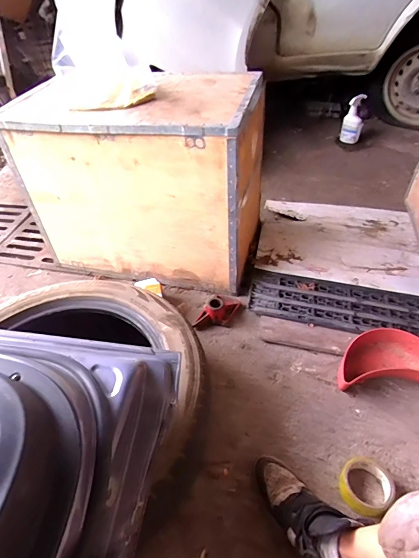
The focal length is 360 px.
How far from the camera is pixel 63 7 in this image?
5.176 ft

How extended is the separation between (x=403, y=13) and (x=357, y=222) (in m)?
0.800

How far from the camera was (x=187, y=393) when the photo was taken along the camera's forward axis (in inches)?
26.19

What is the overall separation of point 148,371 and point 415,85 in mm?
1543

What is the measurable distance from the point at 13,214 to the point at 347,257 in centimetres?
142.3

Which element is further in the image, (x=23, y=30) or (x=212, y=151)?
(x=23, y=30)

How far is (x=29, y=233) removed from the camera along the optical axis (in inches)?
57.70

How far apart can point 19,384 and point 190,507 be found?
1.479 feet

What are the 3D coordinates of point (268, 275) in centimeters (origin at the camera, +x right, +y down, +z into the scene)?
(19.4, -1.3, 116.7)

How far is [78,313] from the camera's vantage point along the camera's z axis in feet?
2.896

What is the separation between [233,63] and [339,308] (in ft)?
3.683

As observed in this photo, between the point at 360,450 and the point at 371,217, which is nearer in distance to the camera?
the point at 360,450

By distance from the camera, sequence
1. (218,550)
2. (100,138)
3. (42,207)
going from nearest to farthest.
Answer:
(218,550), (100,138), (42,207)

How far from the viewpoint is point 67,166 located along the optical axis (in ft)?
3.202

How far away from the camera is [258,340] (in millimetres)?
1017

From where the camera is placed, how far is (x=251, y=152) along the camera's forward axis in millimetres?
1022

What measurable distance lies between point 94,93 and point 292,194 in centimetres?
92.8

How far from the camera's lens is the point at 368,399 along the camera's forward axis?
868 millimetres

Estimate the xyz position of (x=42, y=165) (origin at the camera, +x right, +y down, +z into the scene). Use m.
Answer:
(-0.467, -0.319, 0.998)

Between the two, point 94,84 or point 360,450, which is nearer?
point 360,450

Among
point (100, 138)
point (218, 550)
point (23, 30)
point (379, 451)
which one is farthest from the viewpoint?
point (23, 30)

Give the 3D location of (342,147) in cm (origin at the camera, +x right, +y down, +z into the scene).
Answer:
(64.6, -63.9, 173.2)

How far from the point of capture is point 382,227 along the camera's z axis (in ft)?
4.024
